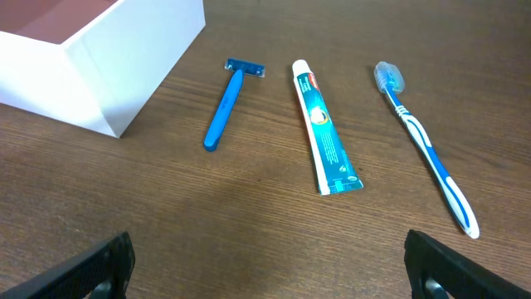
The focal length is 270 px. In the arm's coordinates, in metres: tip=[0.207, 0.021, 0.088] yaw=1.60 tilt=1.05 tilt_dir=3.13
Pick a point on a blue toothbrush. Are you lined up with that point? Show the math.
Blue toothbrush: at (390, 80)
Where the gripper would land if lowered vertically: (253, 289)
Gap right in the image: about 0.139 m
Gap up in the image: about 0.197 m
Image right, in the arm's axes = (cos(yaw), sin(yaw)) = (cos(1.60), sin(1.60)) = (-0.029, 1.000)
Image up, in the arm's axes = (-sin(yaw), cos(yaw)) = (-1.000, -0.029)
Move = gap right * image right + gap up * image up = 0.139 * (-0.029, 1.000) + 0.197 * (-1.000, -0.029) = (-0.201, 0.133) m
New position = tip + move = (0.207, 0.021) + (-0.201, 0.133) = (0.006, 0.154) m
Distance to move = sqrt((-0.201)^2 + 0.133^2) = 0.241 m
Lined up (within 0.02 m)? 0.241 >= 0.02, so no
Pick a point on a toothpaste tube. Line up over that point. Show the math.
Toothpaste tube: at (338, 179)
Where the gripper would land if lowered vertically: (253, 289)
Gap right in the image: about 0.066 m
Gap up in the image: about 0.078 m
Image right, in the arm's axes = (cos(yaw), sin(yaw)) = (cos(1.60), sin(1.60)) = (-0.029, 1.000)
Image up, in the arm's axes = (-sin(yaw), cos(yaw)) = (-1.000, -0.029)
Move = gap right * image right + gap up * image up = 0.066 * (-0.029, 1.000) + 0.078 * (-1.000, -0.029) = (-0.080, 0.064) m
New position = tip + move = (0.207, 0.021) + (-0.080, 0.064) = (0.127, 0.085) m
Distance to move = sqrt((-0.080)^2 + 0.064^2) = 0.102 m
Lined up before moving (within 0.02 m)? 0.102 >= 0.02, so no
